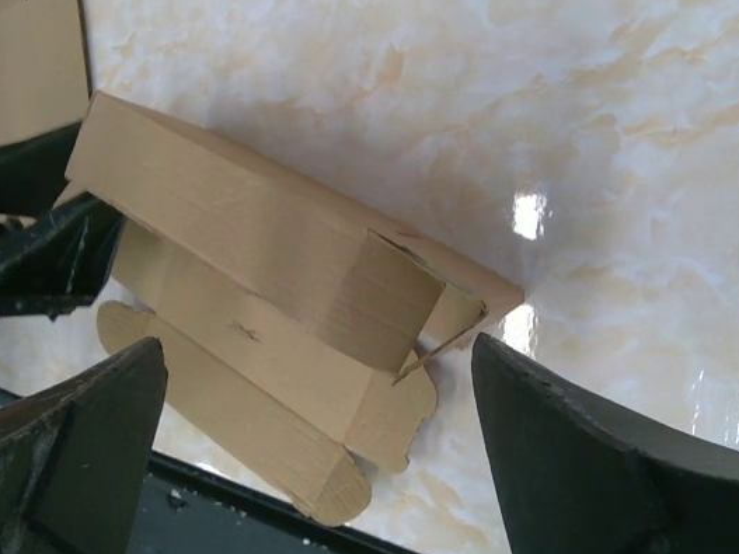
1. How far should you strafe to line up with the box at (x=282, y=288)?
left: 0.7 inches
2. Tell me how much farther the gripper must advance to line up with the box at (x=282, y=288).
approx. 2.4 inches
